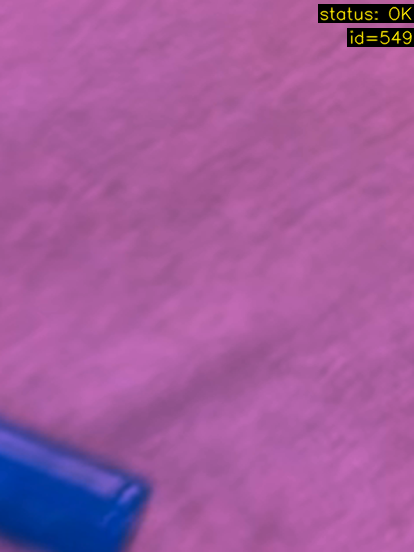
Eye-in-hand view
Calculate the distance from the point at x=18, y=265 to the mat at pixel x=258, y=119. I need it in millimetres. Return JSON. {"result_mm": 72}
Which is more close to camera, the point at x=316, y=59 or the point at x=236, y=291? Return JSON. {"result": "point at x=236, y=291"}
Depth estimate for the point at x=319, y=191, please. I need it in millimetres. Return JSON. {"result_mm": 249}
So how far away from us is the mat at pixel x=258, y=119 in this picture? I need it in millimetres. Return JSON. {"result_mm": 258}
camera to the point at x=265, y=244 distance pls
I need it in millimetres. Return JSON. {"result_mm": 238}
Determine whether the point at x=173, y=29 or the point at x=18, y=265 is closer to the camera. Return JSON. {"result": "point at x=18, y=265"}
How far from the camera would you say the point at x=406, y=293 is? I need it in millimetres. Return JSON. {"result_mm": 237}
